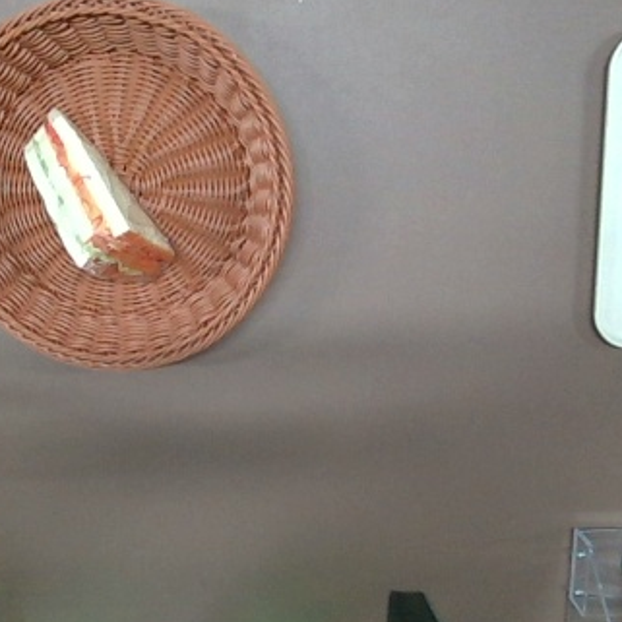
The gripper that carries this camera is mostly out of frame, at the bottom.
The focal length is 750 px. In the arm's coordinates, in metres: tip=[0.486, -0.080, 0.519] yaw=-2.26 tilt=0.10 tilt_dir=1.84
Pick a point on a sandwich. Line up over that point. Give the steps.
Sandwich: pixel (113, 241)
Where the gripper would land: (243, 285)
Error right in the picture ≈ -0.090 m
Error up in the picture ≈ 0.044 m
Picture right, in the arm's axes = (cos(yaw), sin(yaw)) = (cos(-2.26), sin(-2.26)) = (-0.636, -0.772)
Picture up, in the arm's axes = (-sin(yaw), cos(yaw)) = (0.772, -0.636)
Move = error right × picture right + error up × picture up = -0.090 × (-0.636, -0.772) + 0.044 × (0.772, -0.636) = (0.091, 0.041) m
New position = tip + move = (0.486, -0.080) + (0.091, 0.041) = (0.577, -0.039) m
Length of the move = √(0.091² + 0.041²) = 0.100 m
Lined up before moving (within 0.02 m)? 0.100 ≥ 0.02, so no
